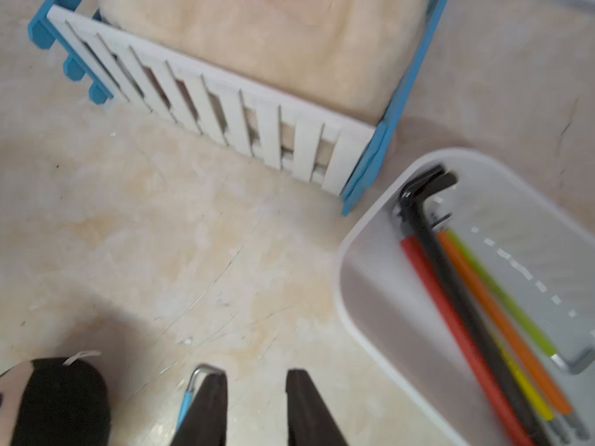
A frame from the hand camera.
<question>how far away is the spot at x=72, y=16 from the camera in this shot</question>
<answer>around 0.216 m</answer>
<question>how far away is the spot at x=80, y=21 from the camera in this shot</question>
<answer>around 0.215 m</answer>
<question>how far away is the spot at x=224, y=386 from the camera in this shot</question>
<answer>around 0.087 m</answer>
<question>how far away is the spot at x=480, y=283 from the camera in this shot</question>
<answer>around 0.285 m</answer>
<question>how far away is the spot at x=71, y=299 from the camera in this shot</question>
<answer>around 0.262 m</answer>
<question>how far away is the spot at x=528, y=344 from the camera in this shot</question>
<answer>around 0.283 m</answer>
